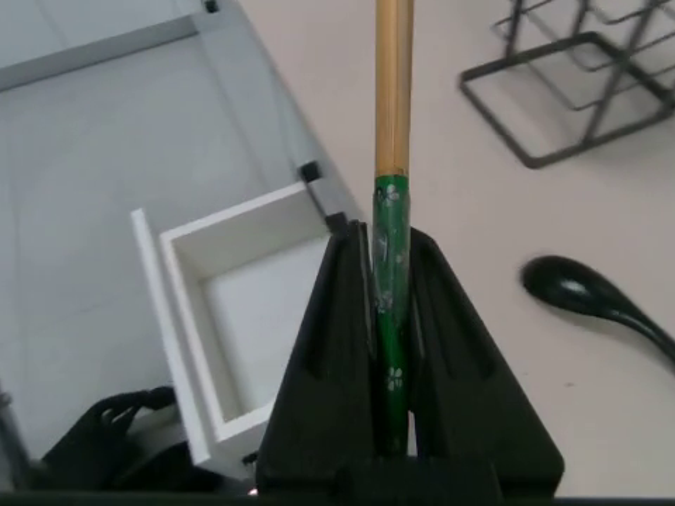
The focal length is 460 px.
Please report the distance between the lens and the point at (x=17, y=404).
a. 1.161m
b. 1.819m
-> a. 1.161m
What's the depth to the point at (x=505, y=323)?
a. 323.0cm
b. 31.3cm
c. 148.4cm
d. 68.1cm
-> b. 31.3cm
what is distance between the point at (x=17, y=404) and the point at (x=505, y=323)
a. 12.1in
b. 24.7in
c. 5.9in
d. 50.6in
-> d. 50.6in
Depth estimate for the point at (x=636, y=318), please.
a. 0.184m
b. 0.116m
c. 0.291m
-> c. 0.291m
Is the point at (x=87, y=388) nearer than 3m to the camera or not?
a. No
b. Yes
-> b. Yes
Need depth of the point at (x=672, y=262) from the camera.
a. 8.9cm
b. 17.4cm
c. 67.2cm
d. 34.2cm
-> d. 34.2cm
